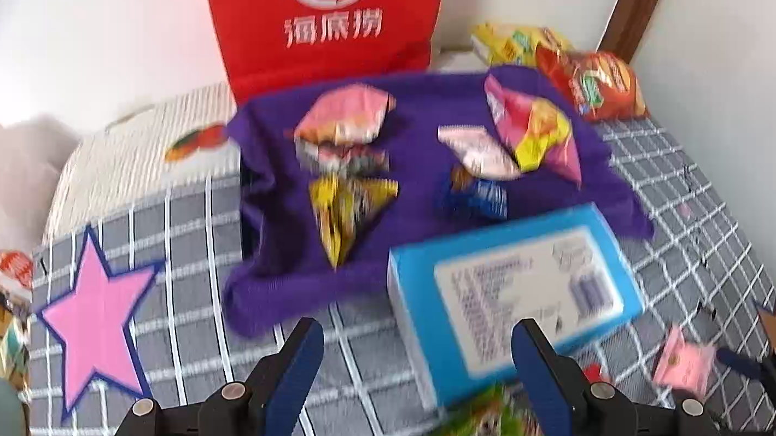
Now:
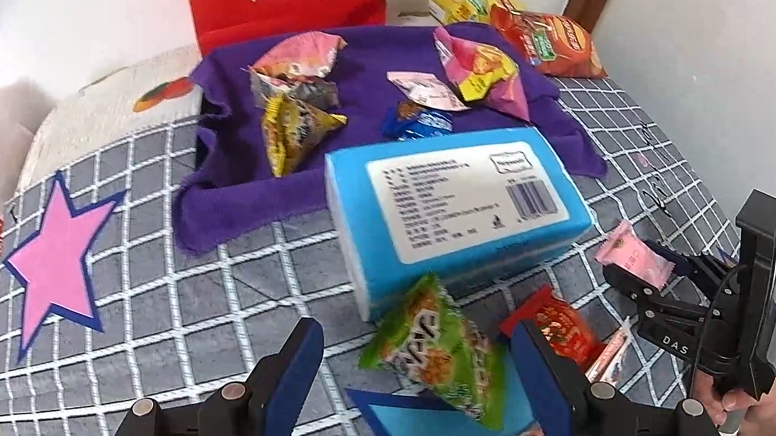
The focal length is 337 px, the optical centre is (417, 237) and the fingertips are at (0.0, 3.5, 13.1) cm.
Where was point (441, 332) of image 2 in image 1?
[503, 433]
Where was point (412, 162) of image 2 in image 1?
[477, 261]
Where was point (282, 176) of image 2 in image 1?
[338, 263]
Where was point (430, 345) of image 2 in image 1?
out of view
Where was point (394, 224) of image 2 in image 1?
[462, 333]
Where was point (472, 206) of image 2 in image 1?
[536, 307]
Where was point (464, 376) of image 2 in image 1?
out of view
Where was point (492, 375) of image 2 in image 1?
out of view
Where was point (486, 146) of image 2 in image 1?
[548, 236]
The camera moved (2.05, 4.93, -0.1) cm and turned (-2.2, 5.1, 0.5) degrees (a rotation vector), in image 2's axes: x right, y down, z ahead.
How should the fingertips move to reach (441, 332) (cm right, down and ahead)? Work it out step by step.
In image 1: (503, 433)
Lens distortion: too large to triangulate
Depth: about 15.5 cm
Right of the camera: about 1.2 cm
Down from the camera: about 4.5 cm
Offset = (right, down, depth) - fingertips = (1.2, 4.5, 15.5) - (0.0, 3.5, 13.1) = (1.2, 1.0, 2.4) cm
Would closing now pinch that exact spot? no
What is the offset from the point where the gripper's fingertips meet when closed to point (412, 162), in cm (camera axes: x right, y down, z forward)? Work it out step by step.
In image 1: (477, 261)
Lens distortion: small
With the camera's turn undone = (477, 261) rotated by (2.2, -5.1, -0.5) degrees = (447, 247)
Parallax in y = 247 - 162 = 85 px
Pixels from centre = 247 - 237 = 10 px
Depth = (focal length * move down - pixels from centre * move ahead) / parallax = (337 * 4.93 - 10 * (-0.1)) / 85 = (1661.41 - (-1)) / 85 = 1662.41 / 85 = 19.6 cm
Right of the camera = (x - centre x) * depth / focal length = (412 - 417) * 19.6 / 337 = -0.3 cm
Down from the camera = (y - centre y) * depth / focal length = (162 - 237) * 19.6 / 337 = -4.4 cm
Offset = (right, down, depth) - fingertips = (-0.3, -4.4, 19.6) - (0.0, 3.5, 13.1) = (-0.3, -7.9, 6.5) cm
Would closing now pinch that exact spot? no
